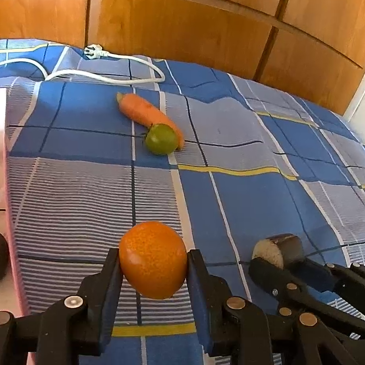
the green fruit at pixel (162, 139) breadth (cm) = 3.4
est. distance the carrot at pixel (146, 111) to the green fruit at pixel (162, 139) (cm) = 5.5
